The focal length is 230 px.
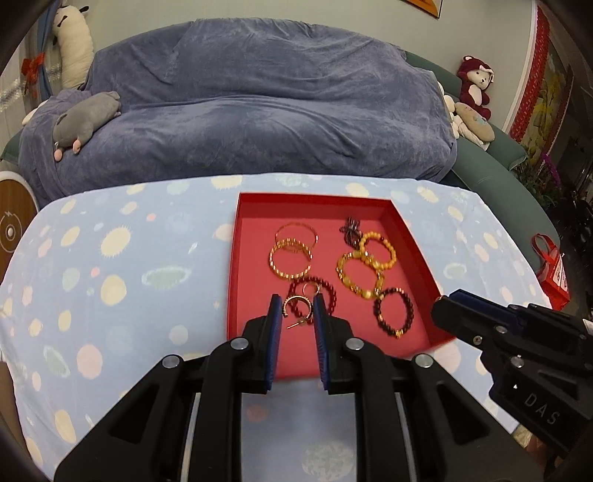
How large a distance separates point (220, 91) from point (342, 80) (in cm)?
64.6

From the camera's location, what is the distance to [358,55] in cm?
100.8

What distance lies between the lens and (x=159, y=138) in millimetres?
671

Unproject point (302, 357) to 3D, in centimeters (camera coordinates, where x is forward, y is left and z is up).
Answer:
(22.0, -0.6, -12.3)

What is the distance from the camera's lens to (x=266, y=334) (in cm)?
8.7

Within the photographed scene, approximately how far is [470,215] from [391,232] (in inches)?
12.45

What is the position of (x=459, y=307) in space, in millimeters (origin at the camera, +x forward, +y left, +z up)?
(100, -91, -37)

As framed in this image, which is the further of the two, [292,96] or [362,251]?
[292,96]

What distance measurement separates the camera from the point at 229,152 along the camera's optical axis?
2.468 ft

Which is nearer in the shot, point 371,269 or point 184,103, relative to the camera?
point 371,269

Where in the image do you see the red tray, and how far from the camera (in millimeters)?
[256,237], 324 millimeters

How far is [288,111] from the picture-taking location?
32.48 inches

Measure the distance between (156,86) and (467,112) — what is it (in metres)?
2.145

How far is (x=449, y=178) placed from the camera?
1.023 meters

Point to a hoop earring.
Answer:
(295, 309)

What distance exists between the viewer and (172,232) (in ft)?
1.020

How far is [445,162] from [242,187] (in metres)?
1.120

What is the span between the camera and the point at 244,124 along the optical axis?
0.746 metres

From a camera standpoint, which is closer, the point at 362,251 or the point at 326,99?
the point at 362,251
